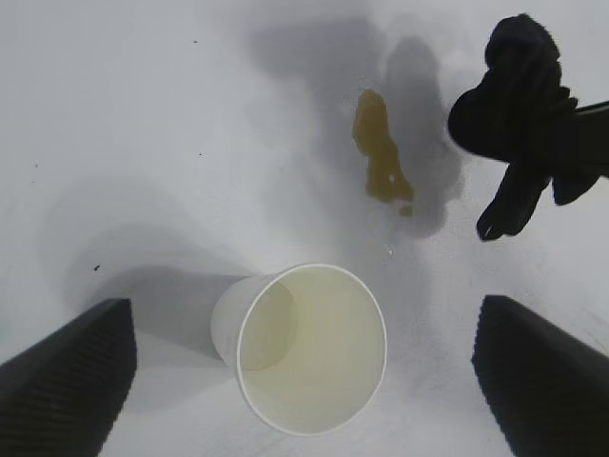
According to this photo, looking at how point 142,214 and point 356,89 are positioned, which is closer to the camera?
point 142,214

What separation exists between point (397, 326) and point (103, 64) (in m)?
0.22

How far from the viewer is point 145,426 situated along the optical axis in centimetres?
23.4

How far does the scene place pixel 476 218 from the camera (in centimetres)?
33.5

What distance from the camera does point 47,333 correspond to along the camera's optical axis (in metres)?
0.22

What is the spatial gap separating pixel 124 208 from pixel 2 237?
2.01 inches

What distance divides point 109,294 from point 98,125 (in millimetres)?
80

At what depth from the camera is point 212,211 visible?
0.26m

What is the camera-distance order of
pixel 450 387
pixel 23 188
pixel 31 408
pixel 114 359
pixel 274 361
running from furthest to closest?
1. pixel 450 387
2. pixel 274 361
3. pixel 23 188
4. pixel 114 359
5. pixel 31 408

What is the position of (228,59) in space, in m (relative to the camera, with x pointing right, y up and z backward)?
(-0.044, 0.084, -0.266)

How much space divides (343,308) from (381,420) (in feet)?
0.31

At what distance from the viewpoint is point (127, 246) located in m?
0.24

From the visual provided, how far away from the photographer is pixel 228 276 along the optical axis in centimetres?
25.8

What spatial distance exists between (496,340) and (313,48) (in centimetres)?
22.2

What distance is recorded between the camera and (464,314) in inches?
12.77

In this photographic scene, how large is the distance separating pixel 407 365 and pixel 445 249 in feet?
0.25

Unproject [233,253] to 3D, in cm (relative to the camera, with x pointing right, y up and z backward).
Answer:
(-4.1, -2.0, -26.0)

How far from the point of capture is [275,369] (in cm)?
26.1

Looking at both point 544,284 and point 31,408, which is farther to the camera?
point 544,284

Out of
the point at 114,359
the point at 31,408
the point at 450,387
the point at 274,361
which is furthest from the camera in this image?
the point at 450,387

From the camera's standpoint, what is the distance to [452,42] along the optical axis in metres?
0.34

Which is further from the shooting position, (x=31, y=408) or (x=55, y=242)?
(x=55, y=242)

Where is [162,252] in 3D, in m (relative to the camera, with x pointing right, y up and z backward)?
(-0.073, -0.018, -0.243)
